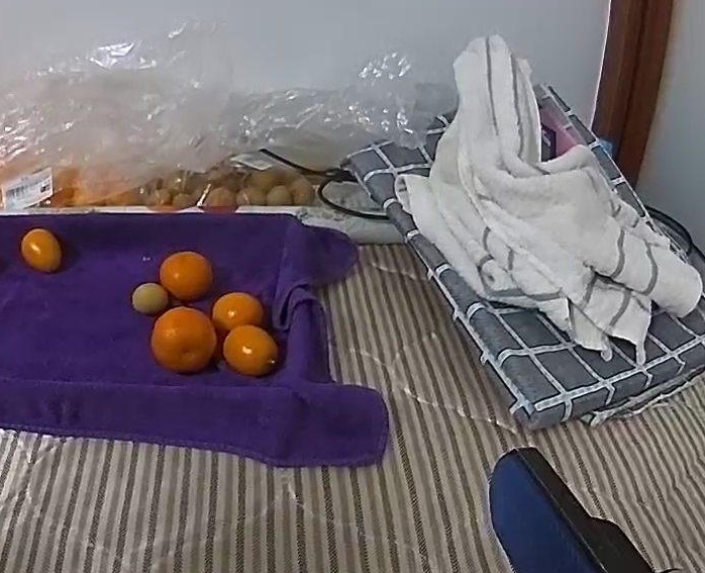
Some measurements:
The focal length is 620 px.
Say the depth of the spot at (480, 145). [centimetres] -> Roughly 46.4 cm
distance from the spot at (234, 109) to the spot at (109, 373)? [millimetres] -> Roughly 264 mm
